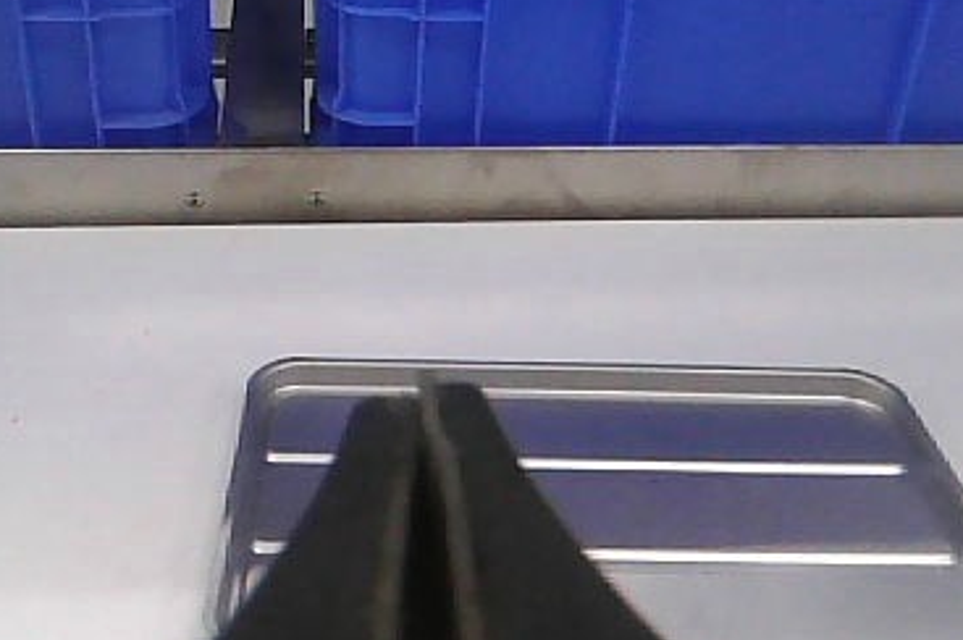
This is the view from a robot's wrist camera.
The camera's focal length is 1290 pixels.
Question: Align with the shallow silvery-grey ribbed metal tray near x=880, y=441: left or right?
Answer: Right

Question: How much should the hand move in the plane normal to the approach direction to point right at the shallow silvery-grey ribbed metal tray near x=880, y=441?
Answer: Right by 6.4 inches, down by 7.4 inches

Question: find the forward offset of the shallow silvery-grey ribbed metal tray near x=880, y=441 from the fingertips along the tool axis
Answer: 11.5 inches

